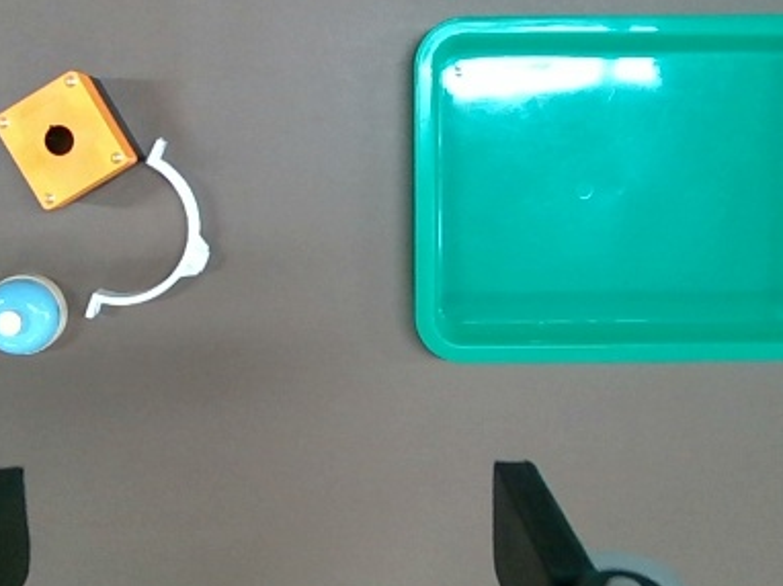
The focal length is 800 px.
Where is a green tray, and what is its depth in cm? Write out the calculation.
Location: (638, 181)
Endpoints: (634, 17), (634, 361)
Size in the image = 361 - 17 = 344 px
True size ≈ 26.4 cm
Depth = focal length · true size / size in the image = 800 · 26.4 / 344 = 61.4 cm
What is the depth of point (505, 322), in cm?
63.4
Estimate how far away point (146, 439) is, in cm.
64.9
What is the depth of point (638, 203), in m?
0.629
